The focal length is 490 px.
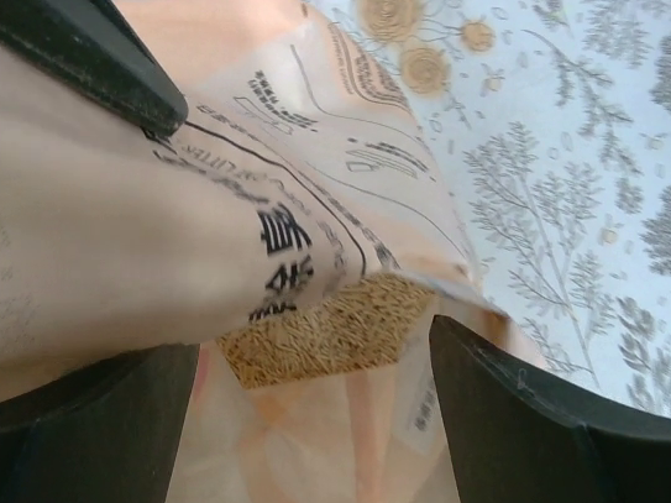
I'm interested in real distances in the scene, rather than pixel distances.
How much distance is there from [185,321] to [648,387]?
31.6cm

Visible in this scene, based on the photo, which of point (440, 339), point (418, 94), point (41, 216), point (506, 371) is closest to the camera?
point (41, 216)

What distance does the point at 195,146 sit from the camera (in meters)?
0.104

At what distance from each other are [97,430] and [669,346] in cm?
33.7

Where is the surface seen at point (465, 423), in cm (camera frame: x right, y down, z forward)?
(3.1, 4.1, 11.6)

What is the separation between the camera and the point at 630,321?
304 mm

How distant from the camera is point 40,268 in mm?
72

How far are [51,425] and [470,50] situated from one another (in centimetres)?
29.5

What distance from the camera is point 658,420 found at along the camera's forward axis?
2.90 inches

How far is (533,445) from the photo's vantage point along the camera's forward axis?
0.080 m

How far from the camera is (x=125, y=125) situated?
0.301ft

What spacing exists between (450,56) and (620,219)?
0.145 metres

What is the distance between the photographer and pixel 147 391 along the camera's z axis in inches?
4.11

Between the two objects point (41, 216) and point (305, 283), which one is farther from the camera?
point (305, 283)

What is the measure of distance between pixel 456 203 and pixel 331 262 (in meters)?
0.203

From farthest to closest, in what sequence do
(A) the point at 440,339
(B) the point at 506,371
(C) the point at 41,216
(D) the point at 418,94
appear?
(D) the point at 418,94 > (A) the point at 440,339 > (B) the point at 506,371 > (C) the point at 41,216

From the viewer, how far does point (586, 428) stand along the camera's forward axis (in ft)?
0.216

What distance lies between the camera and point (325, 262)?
0.103 metres

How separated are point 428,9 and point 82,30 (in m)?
0.258

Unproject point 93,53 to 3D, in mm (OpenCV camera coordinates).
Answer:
(-40, -33, 80)

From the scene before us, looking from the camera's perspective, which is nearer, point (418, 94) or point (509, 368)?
point (509, 368)

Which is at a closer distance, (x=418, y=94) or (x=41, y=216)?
(x=41, y=216)

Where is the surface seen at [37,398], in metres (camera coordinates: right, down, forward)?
(-0.051, 0.025, 0.081)
